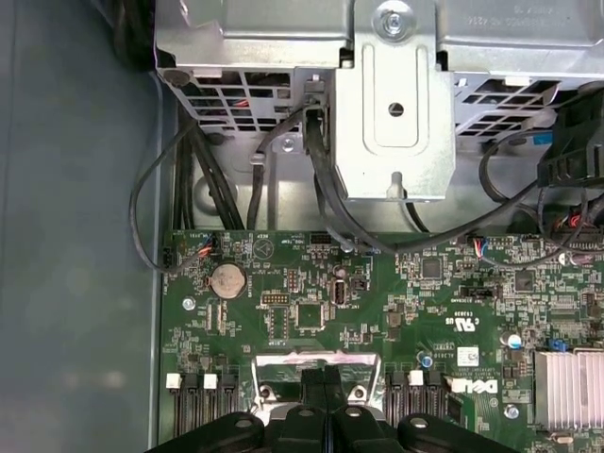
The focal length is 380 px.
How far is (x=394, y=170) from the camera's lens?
5.82 inches

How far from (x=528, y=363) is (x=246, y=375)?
0.561ft

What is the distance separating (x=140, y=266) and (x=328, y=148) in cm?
11.7

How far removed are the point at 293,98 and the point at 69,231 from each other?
11.5cm

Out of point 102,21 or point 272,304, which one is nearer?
point 102,21

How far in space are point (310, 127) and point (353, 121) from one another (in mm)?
26

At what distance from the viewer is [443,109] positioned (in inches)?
5.89

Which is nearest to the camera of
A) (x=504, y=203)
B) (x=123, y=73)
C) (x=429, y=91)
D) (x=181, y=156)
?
(x=429, y=91)

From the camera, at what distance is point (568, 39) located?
15.3 centimetres

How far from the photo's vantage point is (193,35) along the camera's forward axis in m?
0.150

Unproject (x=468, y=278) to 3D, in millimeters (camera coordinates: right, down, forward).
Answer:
(103, 30, 229)

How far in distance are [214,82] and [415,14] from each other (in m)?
0.090

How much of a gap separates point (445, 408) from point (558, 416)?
67 millimetres

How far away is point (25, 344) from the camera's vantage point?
11.2 cm

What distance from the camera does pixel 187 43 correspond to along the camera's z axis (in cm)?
15.1

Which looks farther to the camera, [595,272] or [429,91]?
[595,272]

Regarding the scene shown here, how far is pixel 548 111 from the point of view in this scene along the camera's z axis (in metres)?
0.193

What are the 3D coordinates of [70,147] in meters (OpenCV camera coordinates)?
(-0.084, -0.030, 0.136)

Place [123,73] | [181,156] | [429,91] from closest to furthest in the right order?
[429,91]
[123,73]
[181,156]

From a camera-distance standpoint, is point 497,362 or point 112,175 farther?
point 497,362

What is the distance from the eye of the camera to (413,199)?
150mm

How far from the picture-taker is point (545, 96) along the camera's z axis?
171mm

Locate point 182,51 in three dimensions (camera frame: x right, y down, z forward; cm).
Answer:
(-4.8, -7.2, 15.1)
